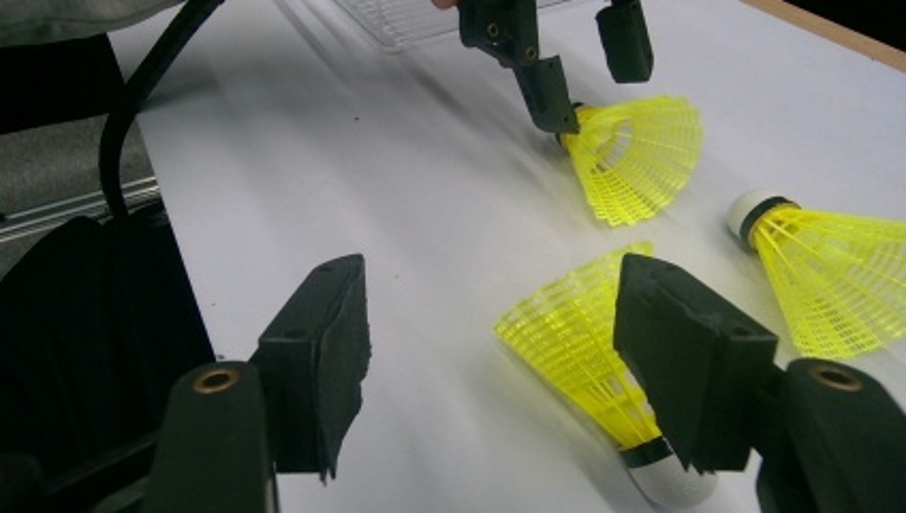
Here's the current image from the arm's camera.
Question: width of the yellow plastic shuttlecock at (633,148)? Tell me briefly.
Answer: My estimate is 6.0 cm.

